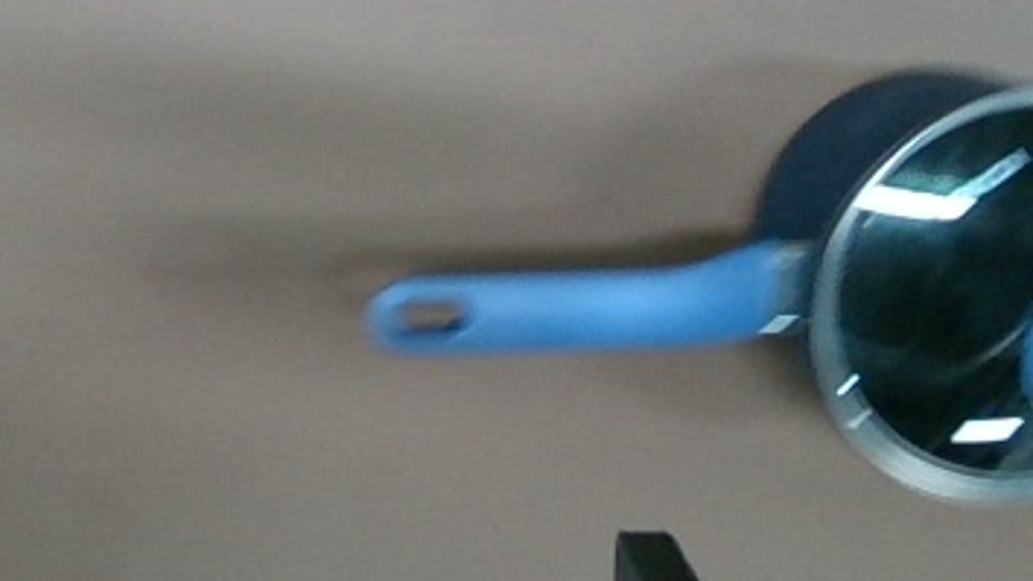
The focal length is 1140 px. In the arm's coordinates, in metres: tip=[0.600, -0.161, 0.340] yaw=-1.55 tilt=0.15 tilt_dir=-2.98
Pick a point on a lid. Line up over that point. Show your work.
Lid: pixel (1031, 284)
Spot straight below the gripper: (315, 84)
Gap right in the picture ≈ 0.281 m
Gap up in the picture ≈ -0.071 m
Picture right, in the arm's axes = (cos(yaw), sin(yaw)) = (cos(-1.55), sin(-1.55)) = (0.021, -1.000)
Picture up, in the arm's axes = (-sin(yaw), cos(yaw)) = (1.000, 0.021)
Move = gap right × picture right + gap up × picture up = 0.281 × (0.021, -1.000) + (-0.071) × (1.000, 0.021) = (-0.065, -0.282) m
Target = tip + move = (0.600, -0.161) + (-0.065, -0.282) = (0.535, -0.443) m
Length of the move = √((-0.065)² + (-0.282)²) = 0.289 m
Already lined up (within 0.02 m)? 0.289 ≥ 0.02, so no
